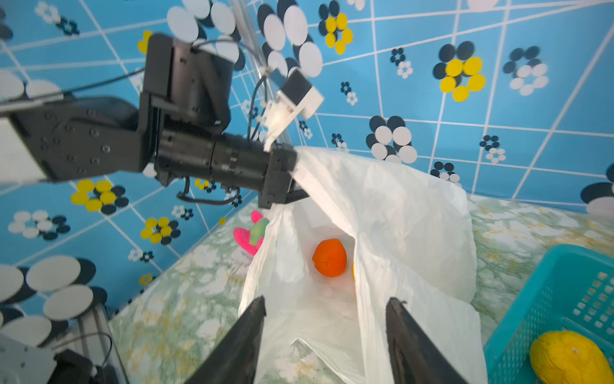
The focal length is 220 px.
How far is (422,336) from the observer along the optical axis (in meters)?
0.071

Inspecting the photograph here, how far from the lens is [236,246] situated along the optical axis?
0.613m

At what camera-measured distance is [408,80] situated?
54.1cm

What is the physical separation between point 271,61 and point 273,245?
2.281ft

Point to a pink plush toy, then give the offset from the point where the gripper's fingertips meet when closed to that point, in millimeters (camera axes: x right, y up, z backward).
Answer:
(248, 233), offset (-192, -64, -456)

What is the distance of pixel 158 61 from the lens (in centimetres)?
18.7

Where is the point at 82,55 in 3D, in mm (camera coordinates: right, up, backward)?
(-522, 264, -462)

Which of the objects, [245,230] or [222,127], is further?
[245,230]

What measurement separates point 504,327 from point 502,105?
1.368ft

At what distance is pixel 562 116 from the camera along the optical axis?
1.350ft

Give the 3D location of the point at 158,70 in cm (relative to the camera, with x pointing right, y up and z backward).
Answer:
(-14.7, 9.6, -18.9)

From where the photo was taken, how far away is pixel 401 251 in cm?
26.7

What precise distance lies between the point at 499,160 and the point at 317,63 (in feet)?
1.808

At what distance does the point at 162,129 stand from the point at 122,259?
593 mm

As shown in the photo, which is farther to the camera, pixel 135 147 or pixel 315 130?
pixel 315 130

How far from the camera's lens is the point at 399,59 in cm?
52.8

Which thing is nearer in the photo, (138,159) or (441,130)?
(138,159)

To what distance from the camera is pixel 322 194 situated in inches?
8.62
